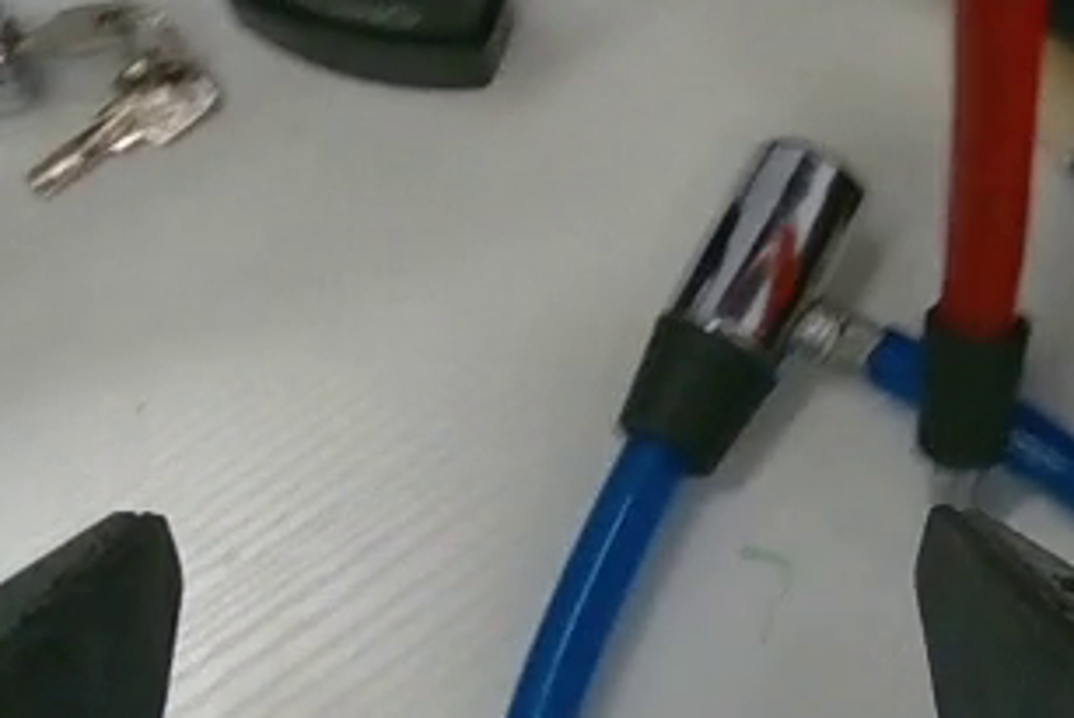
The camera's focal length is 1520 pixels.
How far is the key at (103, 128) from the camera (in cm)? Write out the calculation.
Physical size ≈ 3.6 cm
Endpoints: (44, 158), (207, 76)
Apparent size = √((207 - 44)² + (158 - 76)²) = 182 px
Depth = focal length × physical size / apparent size = 1520 × 3.6 / 182 = 30.1 cm
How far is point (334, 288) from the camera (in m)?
0.291
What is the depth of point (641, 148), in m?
0.299
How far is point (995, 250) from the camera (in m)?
0.228
